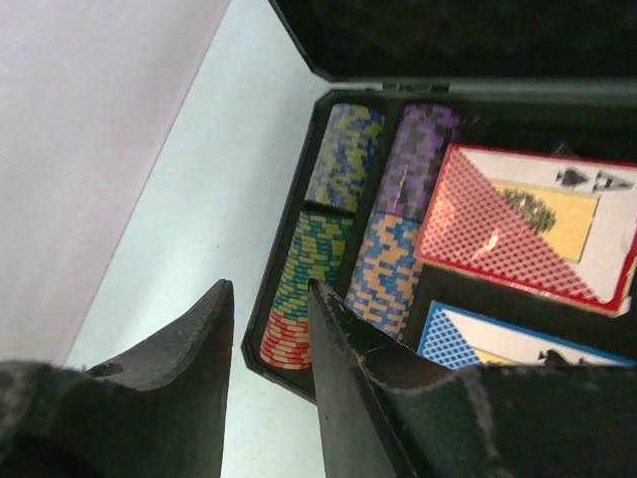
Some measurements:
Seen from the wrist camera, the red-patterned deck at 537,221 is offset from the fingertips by 0.125 metres right.
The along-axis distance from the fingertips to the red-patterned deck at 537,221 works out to 0.053 metres.
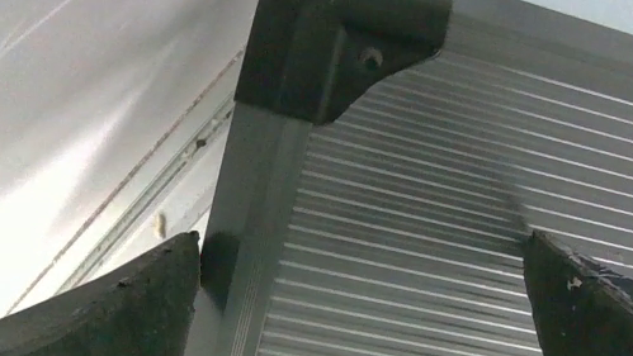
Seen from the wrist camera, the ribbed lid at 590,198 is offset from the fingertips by 0.064 metres right.
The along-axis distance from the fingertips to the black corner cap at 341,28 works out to 0.039 metres.
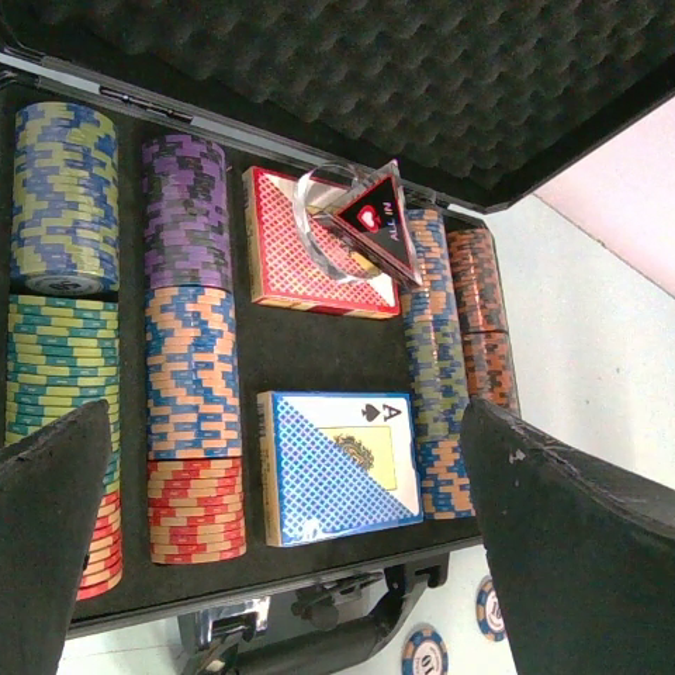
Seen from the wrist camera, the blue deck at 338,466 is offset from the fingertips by 0.024 metres right.
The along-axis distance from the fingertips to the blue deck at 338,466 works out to 0.052 metres.
